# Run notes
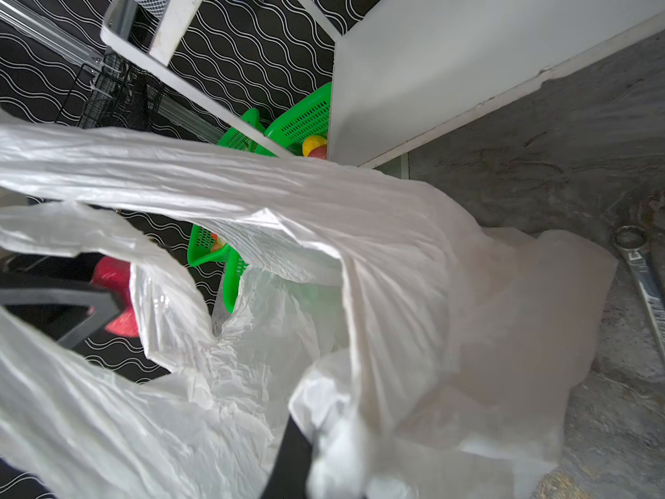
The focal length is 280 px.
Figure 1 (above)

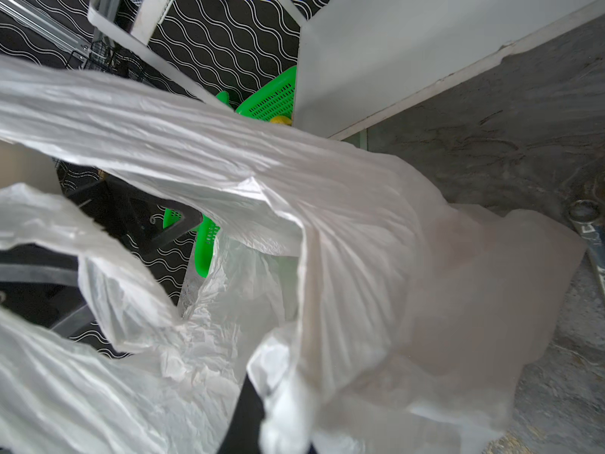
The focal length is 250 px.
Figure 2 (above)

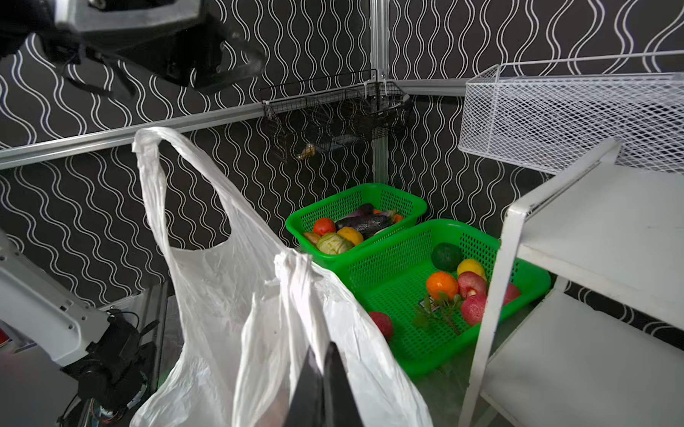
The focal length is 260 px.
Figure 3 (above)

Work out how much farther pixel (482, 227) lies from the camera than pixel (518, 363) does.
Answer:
~0.348 m
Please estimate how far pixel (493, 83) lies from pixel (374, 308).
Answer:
~0.438 m
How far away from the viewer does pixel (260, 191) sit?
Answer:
~0.723 m
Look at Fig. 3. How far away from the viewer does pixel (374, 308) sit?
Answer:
~0.564 m
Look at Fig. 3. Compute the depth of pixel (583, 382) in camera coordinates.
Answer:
~0.280 m
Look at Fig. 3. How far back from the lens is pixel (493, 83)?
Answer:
~0.388 m
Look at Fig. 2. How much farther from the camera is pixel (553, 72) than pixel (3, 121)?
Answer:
~0.224 m
